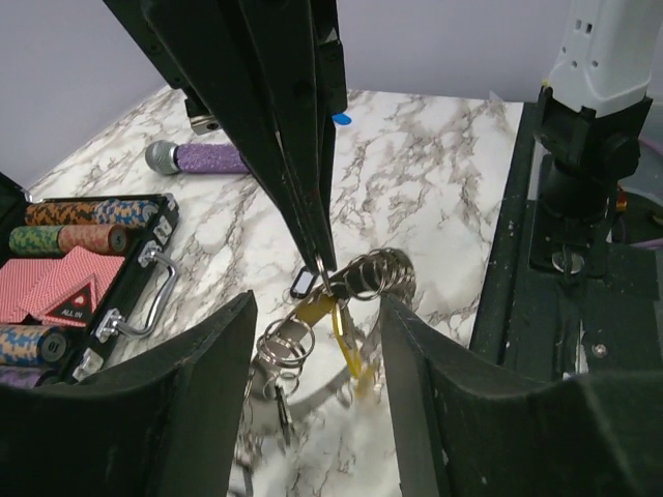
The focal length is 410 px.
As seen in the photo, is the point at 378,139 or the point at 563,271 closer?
the point at 563,271

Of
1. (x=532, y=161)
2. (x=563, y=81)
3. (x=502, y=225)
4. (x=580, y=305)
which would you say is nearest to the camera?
(x=563, y=81)

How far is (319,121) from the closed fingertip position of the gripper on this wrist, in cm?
7.7

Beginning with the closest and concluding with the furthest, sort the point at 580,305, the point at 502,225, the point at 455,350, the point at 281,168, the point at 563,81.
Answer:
the point at 455,350
the point at 281,168
the point at 563,81
the point at 580,305
the point at 502,225

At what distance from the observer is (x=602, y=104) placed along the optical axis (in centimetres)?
32.9

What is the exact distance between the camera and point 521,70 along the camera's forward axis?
0.656m

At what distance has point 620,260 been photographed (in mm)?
408

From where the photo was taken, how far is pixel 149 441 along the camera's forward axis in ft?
0.205

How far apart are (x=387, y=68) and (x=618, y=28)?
48.3cm

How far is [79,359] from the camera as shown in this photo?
36.5 cm

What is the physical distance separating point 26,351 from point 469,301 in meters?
0.424

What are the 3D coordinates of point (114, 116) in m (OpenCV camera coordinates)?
(-0.427, -0.266, 0.781)

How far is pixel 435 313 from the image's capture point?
0.397m

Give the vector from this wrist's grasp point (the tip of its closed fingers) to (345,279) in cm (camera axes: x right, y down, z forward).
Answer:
(1.2, -0.7, 3.9)

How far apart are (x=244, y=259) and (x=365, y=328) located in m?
0.172

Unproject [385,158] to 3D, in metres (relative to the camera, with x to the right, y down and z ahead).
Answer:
(0.074, -0.135, 0.579)

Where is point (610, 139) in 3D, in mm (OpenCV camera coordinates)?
(242, -100, 351)

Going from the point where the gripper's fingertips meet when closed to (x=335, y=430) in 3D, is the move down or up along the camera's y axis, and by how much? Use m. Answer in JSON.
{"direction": "down", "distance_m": 0.127}

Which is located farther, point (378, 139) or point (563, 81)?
point (378, 139)

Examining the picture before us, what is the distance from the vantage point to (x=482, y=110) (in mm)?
634

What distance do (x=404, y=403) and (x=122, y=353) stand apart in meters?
0.398

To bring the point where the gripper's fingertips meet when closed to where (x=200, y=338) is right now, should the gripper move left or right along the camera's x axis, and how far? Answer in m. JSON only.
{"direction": "left", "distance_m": 0.027}

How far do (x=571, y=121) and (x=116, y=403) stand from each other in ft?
1.361

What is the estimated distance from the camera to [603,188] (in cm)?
40.0

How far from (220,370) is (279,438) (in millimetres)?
267

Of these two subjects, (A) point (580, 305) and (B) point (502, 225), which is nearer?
(A) point (580, 305)

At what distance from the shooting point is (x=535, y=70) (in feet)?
2.129
